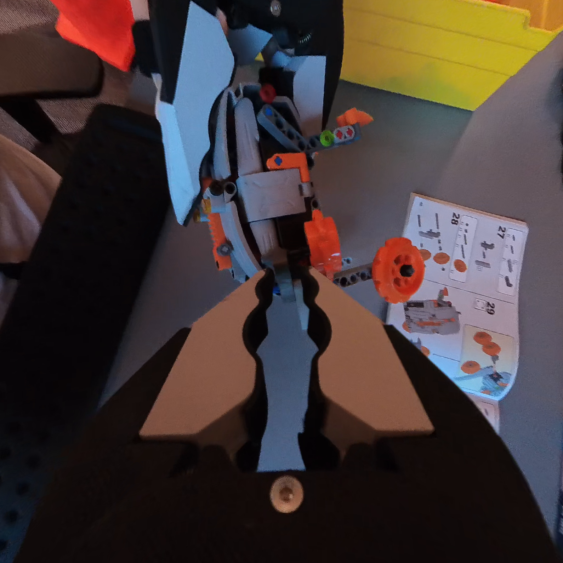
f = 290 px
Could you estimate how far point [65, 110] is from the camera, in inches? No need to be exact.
45 in or so.
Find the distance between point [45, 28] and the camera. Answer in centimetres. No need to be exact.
118 cm, roughly.
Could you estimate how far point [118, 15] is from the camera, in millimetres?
I'd say 1071 mm.
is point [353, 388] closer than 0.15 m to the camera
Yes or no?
yes
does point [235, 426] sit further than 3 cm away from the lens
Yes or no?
yes
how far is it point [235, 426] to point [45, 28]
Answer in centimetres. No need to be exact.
Close to 174 cm.
